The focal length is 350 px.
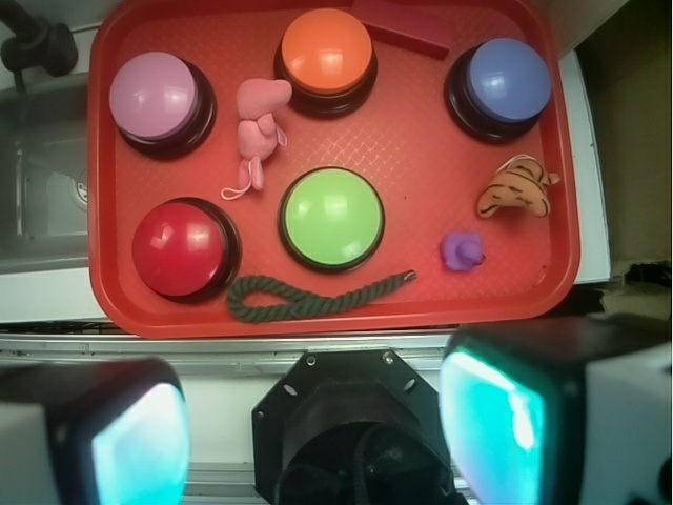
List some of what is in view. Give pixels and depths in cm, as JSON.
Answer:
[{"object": "pink button", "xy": [154, 96], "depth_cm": 26.2}, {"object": "pink plush toy", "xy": [260, 128], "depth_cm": 26.0}, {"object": "orange button", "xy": [326, 49], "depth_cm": 25.9}]

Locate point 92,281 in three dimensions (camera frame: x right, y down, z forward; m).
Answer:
(-0.190, 0.020, 0.281)

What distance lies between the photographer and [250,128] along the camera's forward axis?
0.261m

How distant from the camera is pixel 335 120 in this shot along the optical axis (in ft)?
0.964

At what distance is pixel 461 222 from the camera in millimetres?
295

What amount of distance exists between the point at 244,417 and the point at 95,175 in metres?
0.239

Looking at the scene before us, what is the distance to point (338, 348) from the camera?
0.286 metres

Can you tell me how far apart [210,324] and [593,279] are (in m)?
0.344

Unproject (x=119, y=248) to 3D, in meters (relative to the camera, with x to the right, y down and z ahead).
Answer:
(-0.172, -0.008, 0.291)

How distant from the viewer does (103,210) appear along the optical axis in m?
0.283

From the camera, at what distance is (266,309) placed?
28.4 cm

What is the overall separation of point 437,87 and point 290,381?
11.03 inches

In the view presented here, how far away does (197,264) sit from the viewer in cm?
26.3

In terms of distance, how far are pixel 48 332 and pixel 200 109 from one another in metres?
0.241

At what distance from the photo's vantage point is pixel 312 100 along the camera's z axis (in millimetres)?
276
